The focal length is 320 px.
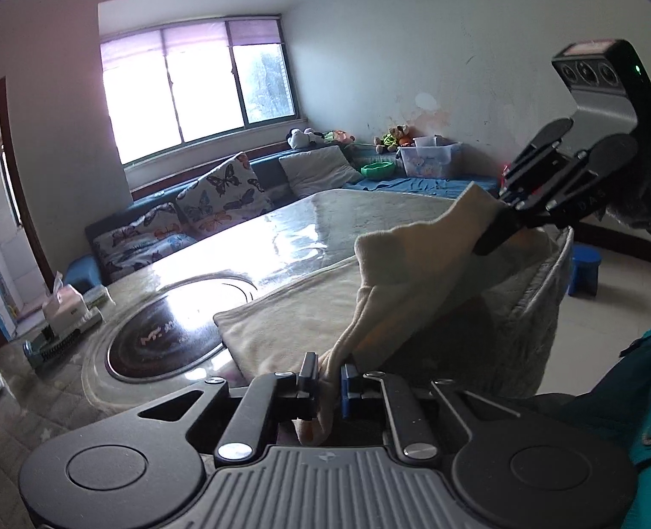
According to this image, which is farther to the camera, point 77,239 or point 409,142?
point 409,142

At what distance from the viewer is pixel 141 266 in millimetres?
1654

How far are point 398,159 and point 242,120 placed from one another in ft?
5.845

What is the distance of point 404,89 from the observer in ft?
7.745

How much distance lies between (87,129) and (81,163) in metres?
0.253

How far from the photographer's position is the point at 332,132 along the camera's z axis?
9.856 feet

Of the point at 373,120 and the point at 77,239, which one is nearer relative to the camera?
the point at 77,239

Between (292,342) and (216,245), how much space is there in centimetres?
47.0

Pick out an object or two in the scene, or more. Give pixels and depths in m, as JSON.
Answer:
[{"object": "soft folded garment", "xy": [310, 316], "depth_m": 0.358}]

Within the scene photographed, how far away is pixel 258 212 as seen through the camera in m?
2.287

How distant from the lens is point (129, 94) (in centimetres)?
231.1

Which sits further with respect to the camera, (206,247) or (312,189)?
(312,189)

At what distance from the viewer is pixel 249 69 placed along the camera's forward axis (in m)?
3.018

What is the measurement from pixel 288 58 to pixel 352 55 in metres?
1.037

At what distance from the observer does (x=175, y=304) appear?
1.601 ft

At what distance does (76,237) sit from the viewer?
5.740ft

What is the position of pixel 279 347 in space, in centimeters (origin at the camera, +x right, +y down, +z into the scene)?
(-4.7, 8.4, 31.4)

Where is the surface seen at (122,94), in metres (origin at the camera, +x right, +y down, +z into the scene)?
(-1.928, -1.651, 2.262)
